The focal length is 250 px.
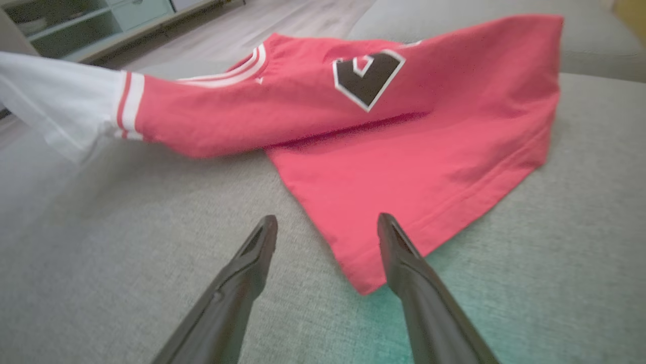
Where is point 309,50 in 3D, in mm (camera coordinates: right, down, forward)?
(-18, -193, 314)

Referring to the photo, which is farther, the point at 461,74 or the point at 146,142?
the point at 146,142

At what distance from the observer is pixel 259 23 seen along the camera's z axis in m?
1.944

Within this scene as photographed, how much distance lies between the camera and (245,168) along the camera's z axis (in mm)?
192

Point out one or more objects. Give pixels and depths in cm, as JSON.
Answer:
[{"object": "garment", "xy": [378, 132], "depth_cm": 19.4}]

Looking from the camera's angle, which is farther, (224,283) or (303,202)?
(303,202)

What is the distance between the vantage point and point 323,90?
17.9 cm

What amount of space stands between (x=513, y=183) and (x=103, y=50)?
2283 millimetres

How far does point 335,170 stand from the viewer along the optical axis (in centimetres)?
17.1

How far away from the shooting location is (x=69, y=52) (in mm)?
1441

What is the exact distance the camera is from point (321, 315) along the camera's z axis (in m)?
0.120

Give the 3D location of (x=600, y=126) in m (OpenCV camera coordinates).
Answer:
(0.209, -0.057, 0.176)

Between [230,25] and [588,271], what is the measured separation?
2587 millimetres

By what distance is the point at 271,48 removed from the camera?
32.5 cm

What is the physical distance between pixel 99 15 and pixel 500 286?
7.902 feet

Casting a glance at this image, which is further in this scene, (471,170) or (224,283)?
(471,170)

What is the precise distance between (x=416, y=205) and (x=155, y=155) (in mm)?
225

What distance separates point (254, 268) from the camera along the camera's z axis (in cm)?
8.2
